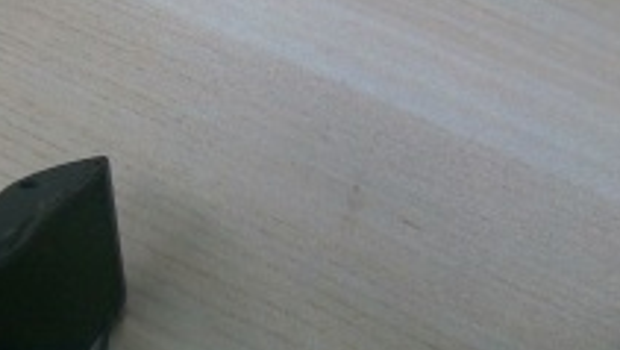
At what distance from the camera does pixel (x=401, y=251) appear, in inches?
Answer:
4.7
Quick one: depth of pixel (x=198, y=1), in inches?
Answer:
5.7
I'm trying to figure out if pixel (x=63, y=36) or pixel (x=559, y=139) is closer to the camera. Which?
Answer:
pixel (x=559, y=139)
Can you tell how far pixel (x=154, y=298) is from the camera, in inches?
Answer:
4.8
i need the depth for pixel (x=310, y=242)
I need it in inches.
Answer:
4.8
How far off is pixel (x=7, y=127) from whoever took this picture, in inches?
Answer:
5.4
